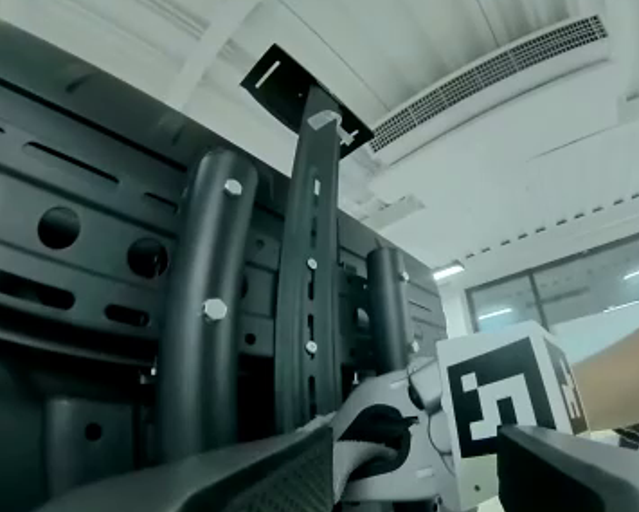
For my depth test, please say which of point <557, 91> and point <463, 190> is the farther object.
Point <463, 190>.

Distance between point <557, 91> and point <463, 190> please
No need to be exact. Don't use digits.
Ninety-two centimetres.

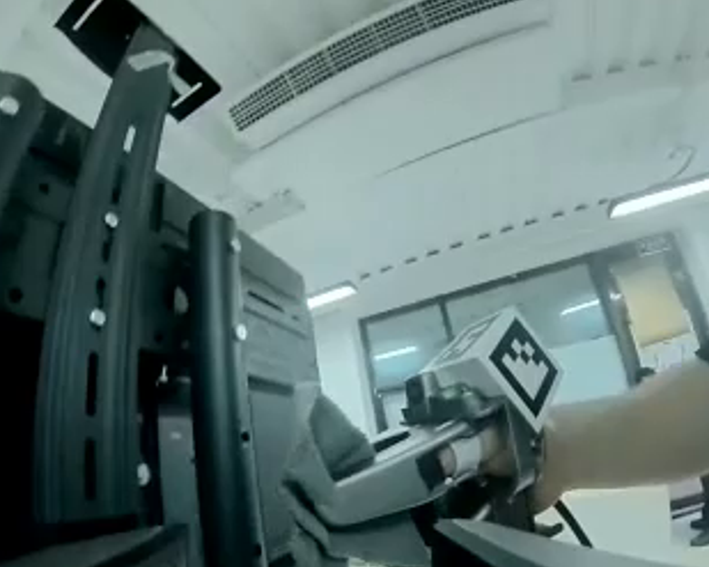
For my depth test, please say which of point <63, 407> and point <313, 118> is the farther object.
Point <313, 118>.

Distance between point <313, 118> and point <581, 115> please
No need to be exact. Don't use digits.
One hundred fifty-nine centimetres.

